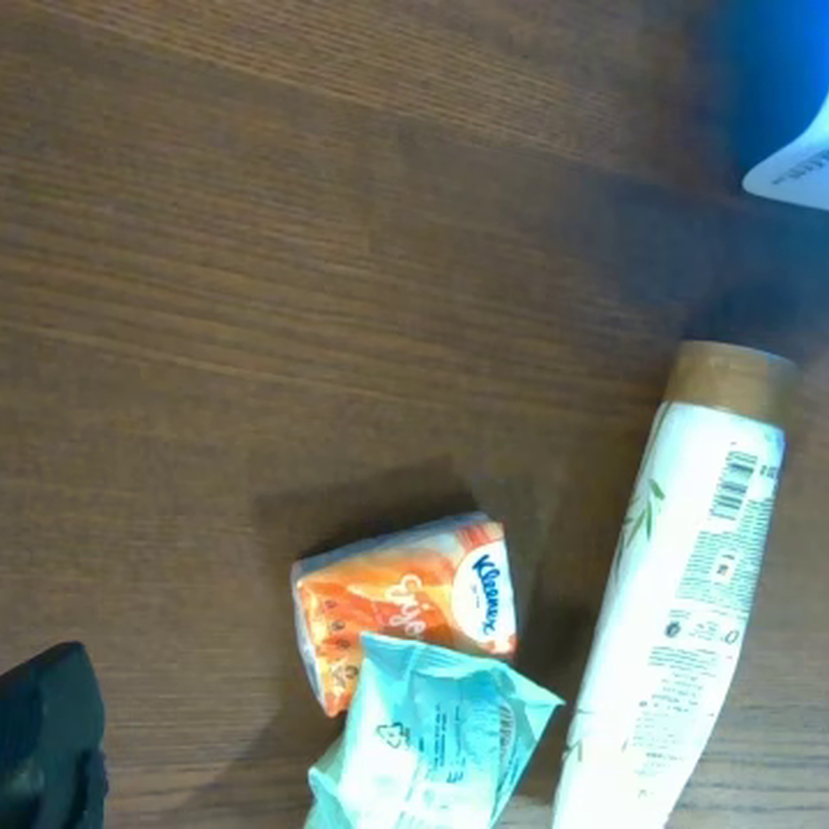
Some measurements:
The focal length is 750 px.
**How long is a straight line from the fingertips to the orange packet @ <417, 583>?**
16.4 cm.

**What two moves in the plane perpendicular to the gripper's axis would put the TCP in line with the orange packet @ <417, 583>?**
1.8 cm to the left / 9.2 cm down.

